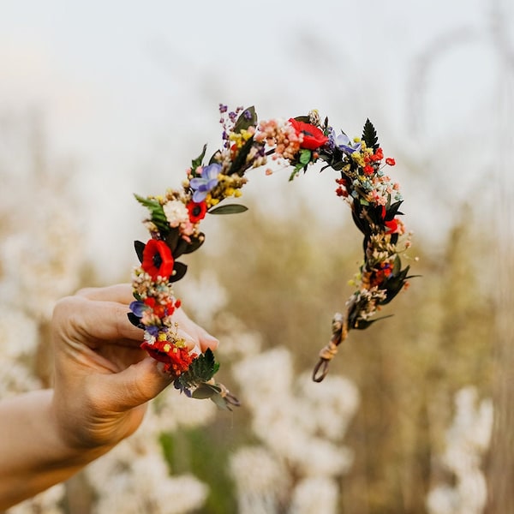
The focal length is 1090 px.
the flower crown depth from viewpoint: 67.2 cm
point x=9, y=430 vs point x=145, y=313 nearer camera: point x=145, y=313
the red poppy flower at x=170, y=355 range from camera: 68.6 cm
